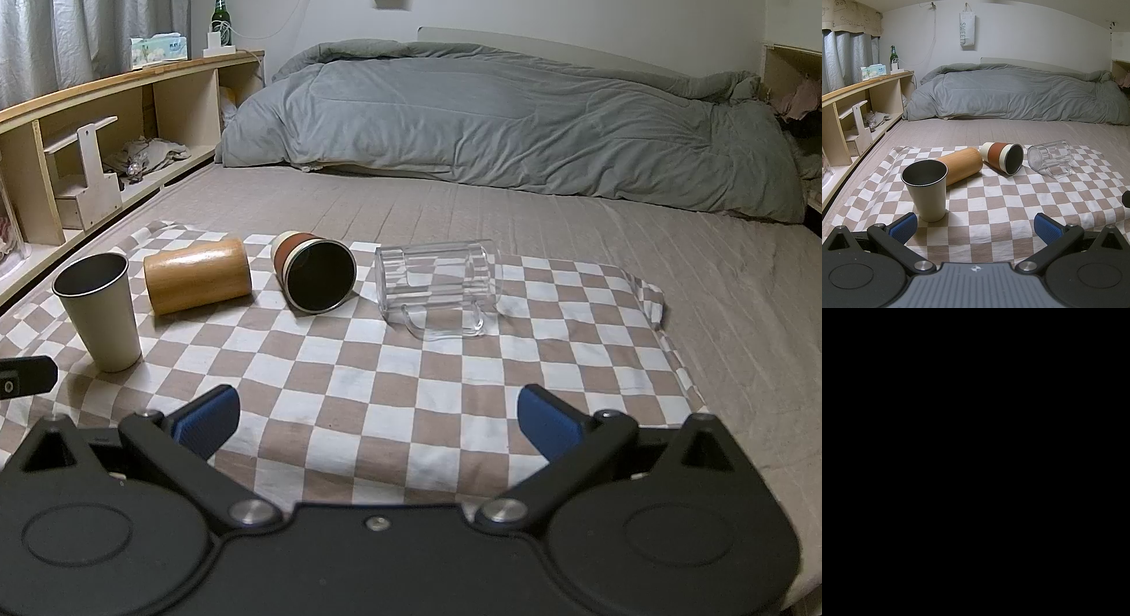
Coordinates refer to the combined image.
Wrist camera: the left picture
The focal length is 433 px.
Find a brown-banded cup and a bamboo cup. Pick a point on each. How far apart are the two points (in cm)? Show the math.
Brown-banded cup: at (314, 272), depth ≈ 47.0 cm
Bamboo cup: at (196, 281), depth ≈ 44.8 cm
Difference in the image plane ≈ 13.2 cm
Depth difference = 47.0 − 44.8 = 2.2 cm
Straight-line distance = √(difference in the image plane² + depth difference²) = √(13.2² + 2.2²) = 13.4 cm
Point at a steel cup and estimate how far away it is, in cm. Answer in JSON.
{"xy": [100, 310], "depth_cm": 33.3}
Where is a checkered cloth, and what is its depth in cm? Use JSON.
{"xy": [373, 388], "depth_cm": 37.8}
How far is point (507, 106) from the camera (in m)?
1.09
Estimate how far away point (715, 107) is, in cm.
109.3
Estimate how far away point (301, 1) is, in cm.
127.1
